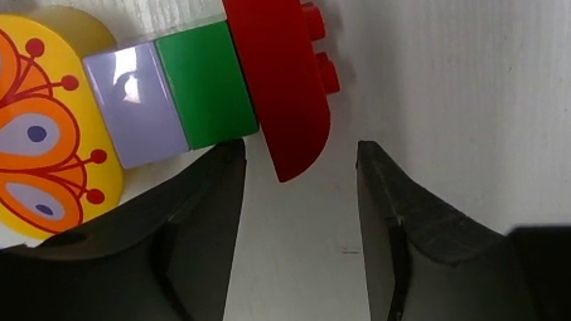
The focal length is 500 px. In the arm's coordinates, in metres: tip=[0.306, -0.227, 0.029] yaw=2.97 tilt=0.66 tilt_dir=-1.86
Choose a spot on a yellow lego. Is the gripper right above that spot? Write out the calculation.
Yellow lego: at (14, 97)
Where the gripper would land: (299, 152)
Offset right in the image ≈ -0.074 m
Offset up in the image ≈ 0.022 m
Image right, in the arm's axes = (cos(yaw), sin(yaw)) = (cos(2.97), sin(2.97)) = (-0.985, 0.171)
Image up, in the arm's axes = (-sin(yaw), cos(yaw)) = (-0.171, -0.985)
Move = offset right * image right + offset up * image up = -0.074 * (-0.985, 0.171) + 0.022 * (-0.171, -0.985) = (0.069, -0.034) m
New position = tip + move = (0.306, -0.227) + (0.069, -0.034) = (0.375, -0.261) m
Distance to move = sqrt(0.069^2 + (-0.034)^2) = 0.077 m
Lined up (within 0.02 m)? 0.077 >= 0.02, so no
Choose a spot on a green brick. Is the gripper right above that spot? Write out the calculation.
Green brick: at (198, 57)
Where the gripper would land: (299, 152)
Offset right in the image ≈ -0.026 m
Offset up in the image ≈ 0.031 m
Image right, in the arm's axes = (cos(yaw), sin(yaw)) = (cos(2.97), sin(2.97)) = (-0.985, 0.171)
Image up, in the arm's axes = (-sin(yaw), cos(yaw)) = (-0.171, -0.985)
Move = offset right * image right + offset up * image up = -0.026 * (-0.985, 0.171) + 0.031 * (-0.171, -0.985) = (0.020, -0.035) m
New position = tip + move = (0.306, -0.227) + (0.020, -0.035) = (0.326, -0.262) m
Distance to move = sqrt(0.020^2 + (-0.035)^2) = 0.040 m
Lined up (within 0.02 m)? 0.040 >= 0.02, so no
